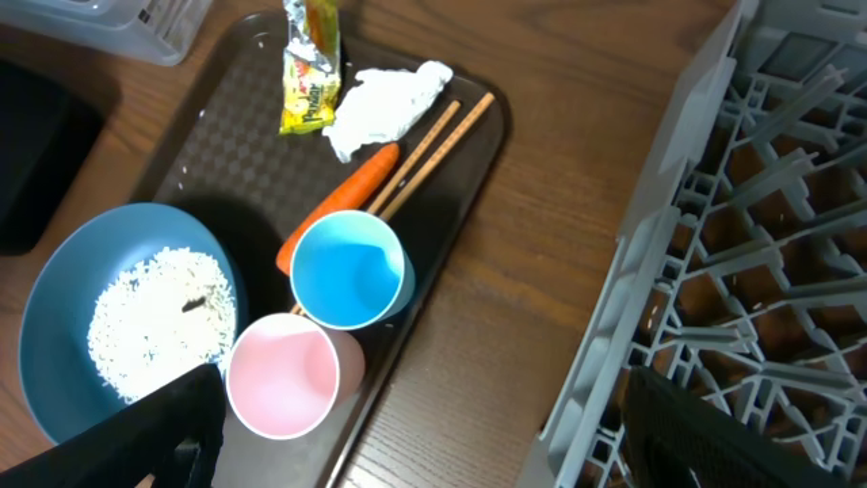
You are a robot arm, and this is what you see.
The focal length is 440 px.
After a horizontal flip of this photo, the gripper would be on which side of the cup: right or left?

left

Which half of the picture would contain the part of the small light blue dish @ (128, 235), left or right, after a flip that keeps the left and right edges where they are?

left

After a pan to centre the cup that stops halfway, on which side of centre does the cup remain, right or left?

left

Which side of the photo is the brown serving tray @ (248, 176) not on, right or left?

right

